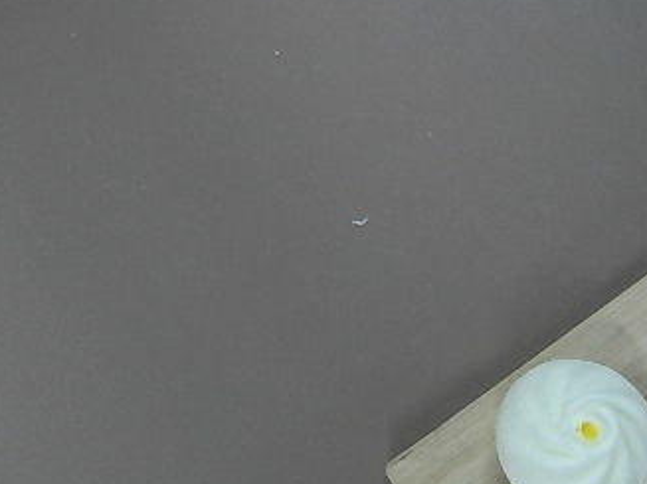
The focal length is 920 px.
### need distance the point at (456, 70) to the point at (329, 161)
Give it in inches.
2.9 in

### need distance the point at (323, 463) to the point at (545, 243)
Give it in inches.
5.3 in

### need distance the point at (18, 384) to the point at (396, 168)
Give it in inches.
7.6 in

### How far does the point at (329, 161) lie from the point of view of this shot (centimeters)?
42.3 cm

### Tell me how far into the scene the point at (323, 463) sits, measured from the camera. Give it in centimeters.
38.7 cm

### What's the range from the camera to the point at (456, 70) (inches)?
16.9 in

